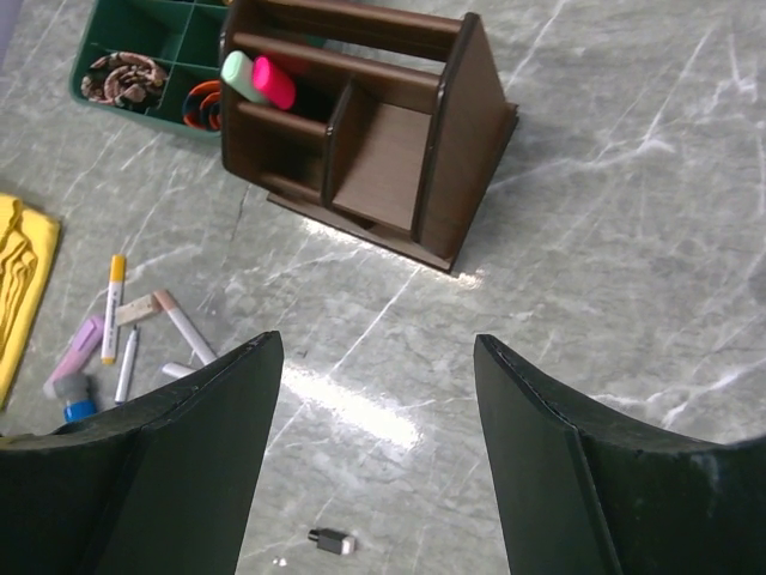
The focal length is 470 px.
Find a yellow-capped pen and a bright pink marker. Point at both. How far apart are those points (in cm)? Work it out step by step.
Yellow-capped pen: pixel (117, 260), depth ≈ 53.3 cm
Bright pink marker: pixel (272, 83), depth ≈ 34.0 cm
Offset across the image ≈ 25.5 cm
Depth offset = 53.3 − 34.0 = 19.3 cm
Straight-line distance = √(offset across the image² + depth offset²) = √(25.5² + 19.3²) = 32.0 cm
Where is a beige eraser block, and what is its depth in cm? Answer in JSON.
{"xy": [145, 306], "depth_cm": 50.5}
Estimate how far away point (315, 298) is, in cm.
44.1
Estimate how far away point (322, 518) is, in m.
0.414
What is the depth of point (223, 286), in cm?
48.3
